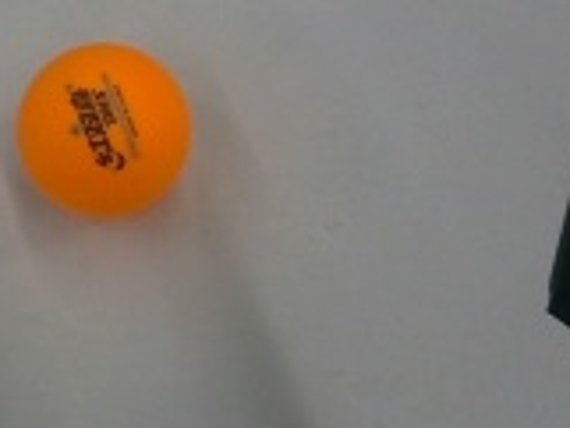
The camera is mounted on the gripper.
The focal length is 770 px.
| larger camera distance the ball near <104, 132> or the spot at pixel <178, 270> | The spot at pixel <178, 270> |
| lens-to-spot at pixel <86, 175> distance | 6.1 in |
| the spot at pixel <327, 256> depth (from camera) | 7.5 in |
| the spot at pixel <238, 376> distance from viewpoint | 7.0 in |
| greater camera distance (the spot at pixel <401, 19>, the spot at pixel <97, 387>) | The spot at pixel <401, 19> |
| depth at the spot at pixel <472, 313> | 7.6 in |
